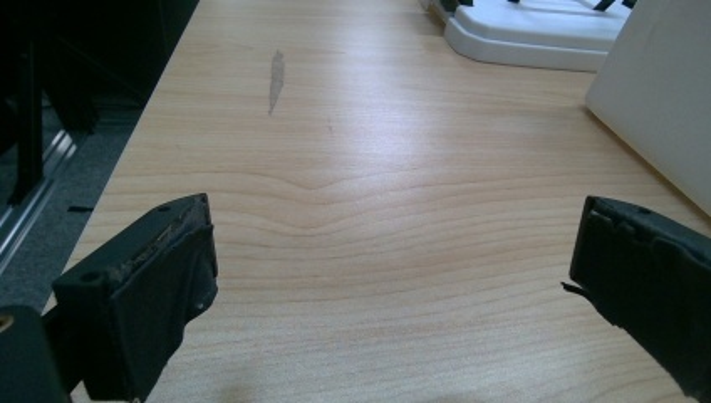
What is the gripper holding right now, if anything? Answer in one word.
Nothing
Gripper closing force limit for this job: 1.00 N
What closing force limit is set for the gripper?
The gripper's closing force limit is 1.00 N.
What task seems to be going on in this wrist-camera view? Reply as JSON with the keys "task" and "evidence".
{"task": "unclear", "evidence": "the open gripper is over a mostly bare tabletop with no object between its jaws"}
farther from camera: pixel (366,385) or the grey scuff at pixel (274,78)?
the grey scuff at pixel (274,78)
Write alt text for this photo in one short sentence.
Two black gripper fingers are spread apart above a light wood-grain tabletop.
